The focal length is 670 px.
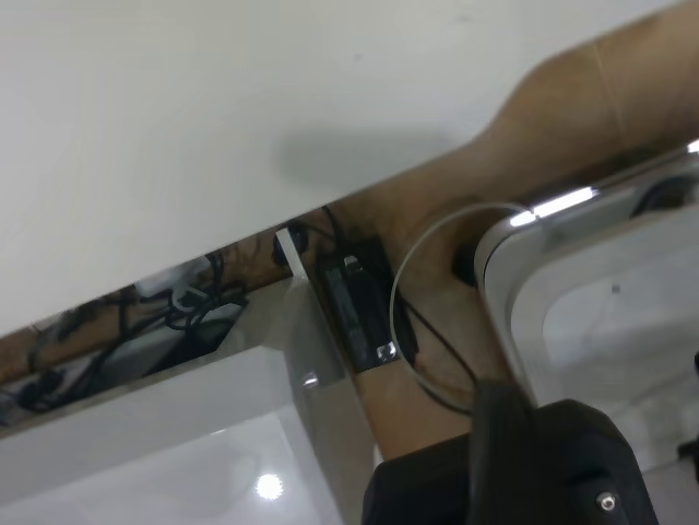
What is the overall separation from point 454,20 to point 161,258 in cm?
21.1

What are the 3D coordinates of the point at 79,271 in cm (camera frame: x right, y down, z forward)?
(-16.1, 0.1, 39.2)

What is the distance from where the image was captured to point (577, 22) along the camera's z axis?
0.36 metres

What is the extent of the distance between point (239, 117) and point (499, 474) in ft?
1.03

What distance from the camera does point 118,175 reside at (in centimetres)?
38.2

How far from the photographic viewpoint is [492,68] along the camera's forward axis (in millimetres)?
366

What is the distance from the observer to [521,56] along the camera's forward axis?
365 millimetres

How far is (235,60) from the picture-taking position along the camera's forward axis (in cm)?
36.7

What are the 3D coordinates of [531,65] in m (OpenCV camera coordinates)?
(0.095, -0.112, 0.366)

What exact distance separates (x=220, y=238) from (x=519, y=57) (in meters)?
0.19

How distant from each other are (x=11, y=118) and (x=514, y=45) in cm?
28.0

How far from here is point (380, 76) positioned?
36.7 centimetres

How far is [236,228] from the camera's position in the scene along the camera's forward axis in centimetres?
38.4

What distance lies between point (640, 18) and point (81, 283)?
34.6 cm

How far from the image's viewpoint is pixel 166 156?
14.91 inches

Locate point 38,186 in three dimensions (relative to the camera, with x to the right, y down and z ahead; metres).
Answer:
(-0.181, -0.048, 0.384)

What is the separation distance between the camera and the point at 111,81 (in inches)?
14.60

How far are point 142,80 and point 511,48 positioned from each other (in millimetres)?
202
